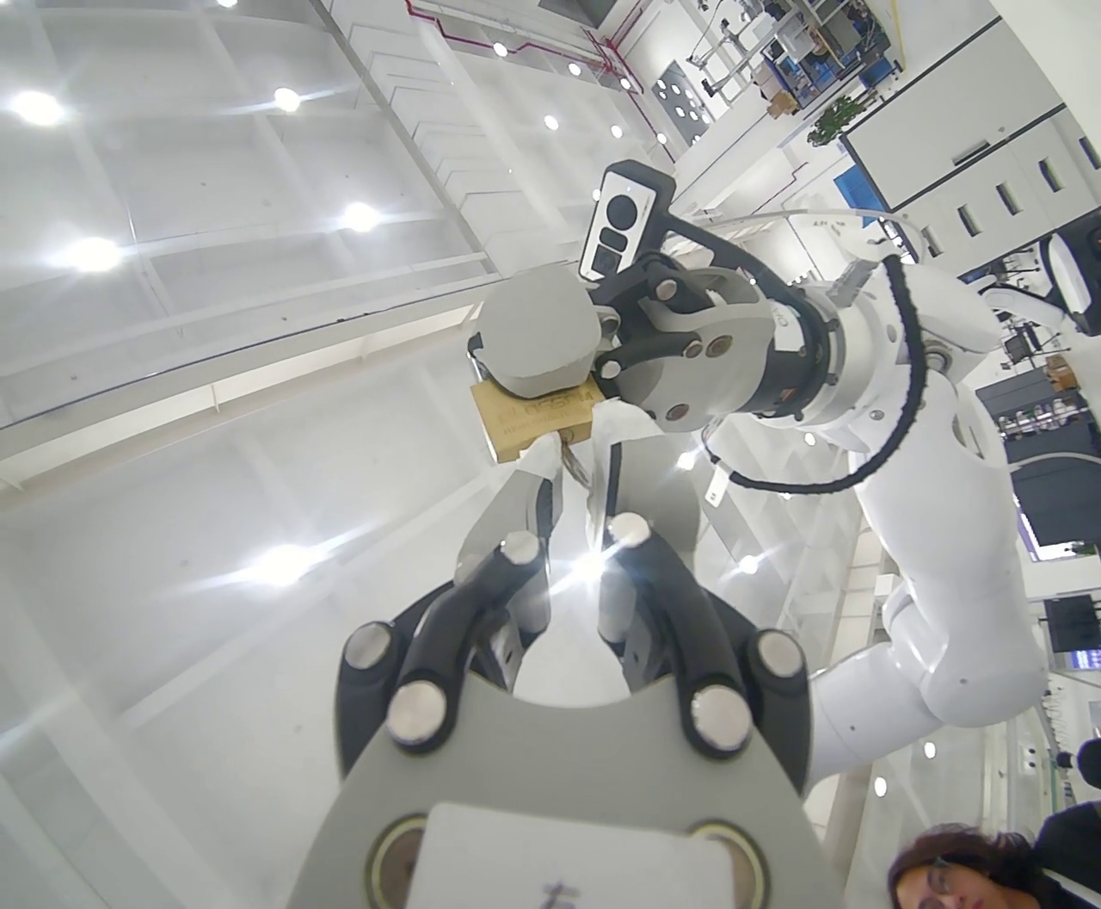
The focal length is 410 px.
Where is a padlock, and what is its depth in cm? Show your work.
Position in the image: (532, 417)
Edge pixels: (482, 424), (599, 390)
Size in the image = √((599 - 482)² + (424 - 390)²) = 122 px
Real size ≈ 4.3 cm
Distance = focal length × real size / size in the image = 410 × 4.3 / 122 = 14.5 cm
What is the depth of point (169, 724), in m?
2.03
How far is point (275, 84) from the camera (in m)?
3.30
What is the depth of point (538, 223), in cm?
419.7
